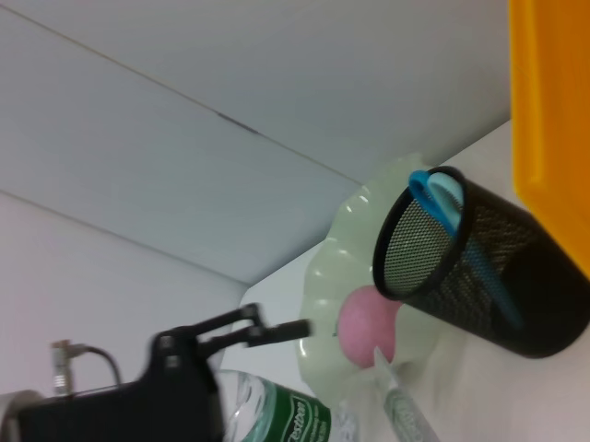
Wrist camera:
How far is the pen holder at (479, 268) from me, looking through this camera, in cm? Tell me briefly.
Close to 29.3 centimetres.
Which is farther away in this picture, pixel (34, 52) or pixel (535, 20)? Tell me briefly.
I'd go with pixel (34, 52).
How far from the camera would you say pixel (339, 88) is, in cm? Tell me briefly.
49.2 centimetres, roughly.
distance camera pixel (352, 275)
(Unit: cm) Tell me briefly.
It's roughly 54.5 centimetres from the lens.
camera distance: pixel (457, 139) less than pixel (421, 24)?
Nope
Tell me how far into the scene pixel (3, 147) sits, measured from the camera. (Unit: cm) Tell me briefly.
72.6 centimetres or so.
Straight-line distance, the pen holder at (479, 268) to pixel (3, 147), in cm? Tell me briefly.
Somewhere around 65.5 centimetres.
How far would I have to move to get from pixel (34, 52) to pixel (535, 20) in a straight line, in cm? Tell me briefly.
About 46.8 centimetres.
